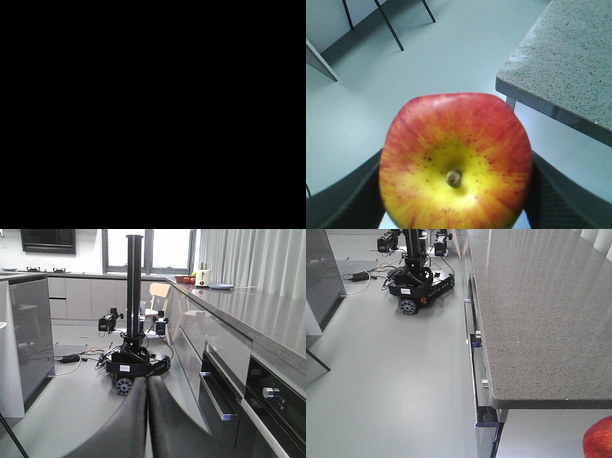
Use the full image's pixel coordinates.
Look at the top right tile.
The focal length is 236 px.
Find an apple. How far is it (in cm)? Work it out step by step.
Position in the image: (454, 158)
Edge pixels: (380, 161), (531, 161)
Size in the image = 531 - 380 = 151 px
Actual size ≈ 6.0 cm
Depth = focal length × actual size / size in the image = 236 × 6.0 / 151 = 9.4 cm
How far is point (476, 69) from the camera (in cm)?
149.3
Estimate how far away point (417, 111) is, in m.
0.098
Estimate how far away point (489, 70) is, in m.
1.477
